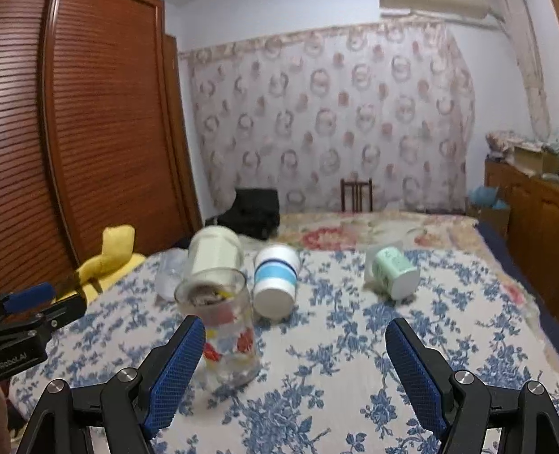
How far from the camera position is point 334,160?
2.043m

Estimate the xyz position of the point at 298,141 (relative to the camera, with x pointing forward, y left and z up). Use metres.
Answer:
(2.062, -0.138, 0.664)

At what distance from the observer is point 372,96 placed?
1789mm

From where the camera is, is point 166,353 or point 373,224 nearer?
point 166,353

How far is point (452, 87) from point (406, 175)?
808 millimetres

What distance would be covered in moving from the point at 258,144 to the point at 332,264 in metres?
1.868

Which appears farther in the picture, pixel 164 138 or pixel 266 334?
pixel 164 138

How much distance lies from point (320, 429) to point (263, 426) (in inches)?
1.90

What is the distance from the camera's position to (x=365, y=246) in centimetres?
108.6

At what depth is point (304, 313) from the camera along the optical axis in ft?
1.087

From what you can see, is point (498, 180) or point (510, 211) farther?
point (498, 180)

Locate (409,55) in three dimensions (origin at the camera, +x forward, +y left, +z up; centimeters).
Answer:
(158.3, -92.8, 128.8)

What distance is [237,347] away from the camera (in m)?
0.215

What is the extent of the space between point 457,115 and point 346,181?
1036 mm

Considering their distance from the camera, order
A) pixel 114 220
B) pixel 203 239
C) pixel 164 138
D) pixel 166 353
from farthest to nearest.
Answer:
pixel 164 138 → pixel 114 220 → pixel 203 239 → pixel 166 353

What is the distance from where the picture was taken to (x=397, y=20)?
1.502 m

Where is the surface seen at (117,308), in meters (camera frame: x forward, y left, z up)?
(0.386, 0.272, -0.129)

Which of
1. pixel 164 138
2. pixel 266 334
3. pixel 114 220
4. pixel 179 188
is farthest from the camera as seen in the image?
pixel 179 188

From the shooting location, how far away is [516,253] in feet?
4.108

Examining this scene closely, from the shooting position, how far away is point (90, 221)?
83.9cm

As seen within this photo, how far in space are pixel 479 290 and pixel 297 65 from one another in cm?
204.2

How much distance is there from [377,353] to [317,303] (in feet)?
0.383

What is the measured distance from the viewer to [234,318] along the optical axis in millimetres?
207
